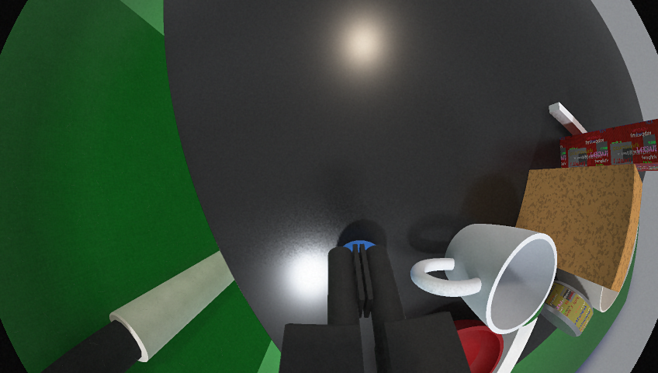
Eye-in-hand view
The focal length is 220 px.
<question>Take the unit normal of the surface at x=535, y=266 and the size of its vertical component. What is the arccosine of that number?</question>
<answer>88 degrees</answer>
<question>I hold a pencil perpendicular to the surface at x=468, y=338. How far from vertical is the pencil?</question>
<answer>0 degrees</answer>
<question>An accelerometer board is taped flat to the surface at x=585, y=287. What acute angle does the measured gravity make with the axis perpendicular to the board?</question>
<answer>86 degrees</answer>
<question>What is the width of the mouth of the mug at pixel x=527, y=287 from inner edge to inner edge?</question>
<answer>6.6 centimetres</answer>
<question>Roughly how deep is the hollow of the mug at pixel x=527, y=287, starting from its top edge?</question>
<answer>6.9 centimetres</answer>
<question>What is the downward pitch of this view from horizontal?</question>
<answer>88 degrees</answer>
